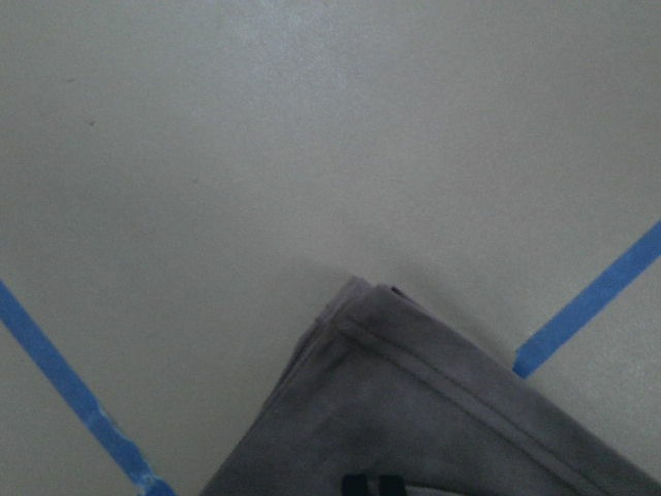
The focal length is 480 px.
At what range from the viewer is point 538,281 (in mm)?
184

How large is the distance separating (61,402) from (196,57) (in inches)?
5.92

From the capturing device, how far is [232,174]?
0.639 ft

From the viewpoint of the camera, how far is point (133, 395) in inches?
7.40

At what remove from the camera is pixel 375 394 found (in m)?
0.172

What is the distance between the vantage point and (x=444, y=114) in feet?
0.633

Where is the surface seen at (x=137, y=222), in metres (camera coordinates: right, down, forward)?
(-0.079, -0.010, 0.195)

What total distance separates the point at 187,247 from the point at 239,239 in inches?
0.84

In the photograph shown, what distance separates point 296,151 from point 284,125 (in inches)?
0.47

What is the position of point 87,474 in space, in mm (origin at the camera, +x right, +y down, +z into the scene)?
(-95, 89, 186)

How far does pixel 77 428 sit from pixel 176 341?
0.051 meters

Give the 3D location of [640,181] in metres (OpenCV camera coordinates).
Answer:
(0.121, -0.026, 0.186)

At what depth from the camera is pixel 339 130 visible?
0.194 metres

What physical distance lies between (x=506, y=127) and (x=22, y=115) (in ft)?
0.661

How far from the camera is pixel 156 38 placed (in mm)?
202

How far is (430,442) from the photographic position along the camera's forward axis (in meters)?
0.171

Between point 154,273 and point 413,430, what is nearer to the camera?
point 413,430

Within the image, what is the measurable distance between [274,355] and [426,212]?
0.270 ft

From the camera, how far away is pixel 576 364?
181 millimetres

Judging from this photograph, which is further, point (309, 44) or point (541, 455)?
point (309, 44)

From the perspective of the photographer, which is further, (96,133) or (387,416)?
(96,133)
